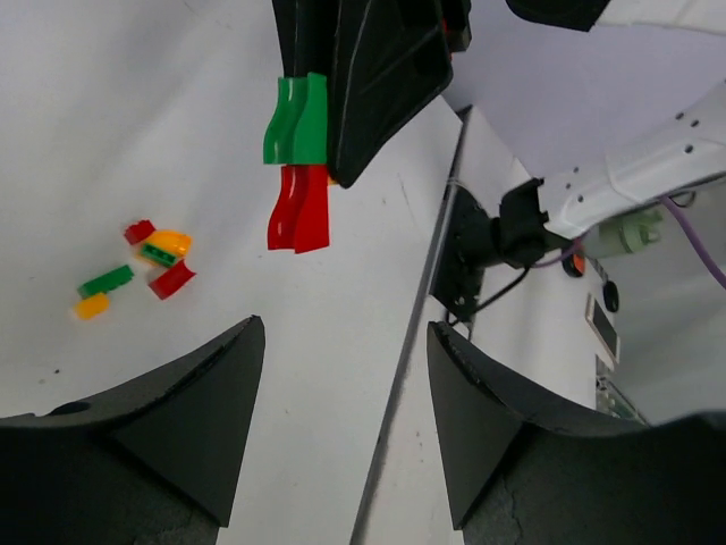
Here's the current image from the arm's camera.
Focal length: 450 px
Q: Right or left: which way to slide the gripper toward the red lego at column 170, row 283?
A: Left.
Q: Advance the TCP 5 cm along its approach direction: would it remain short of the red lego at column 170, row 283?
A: Yes.
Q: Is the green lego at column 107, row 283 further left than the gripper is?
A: Yes.
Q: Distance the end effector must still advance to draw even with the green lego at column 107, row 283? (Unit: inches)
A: 3.9 in.
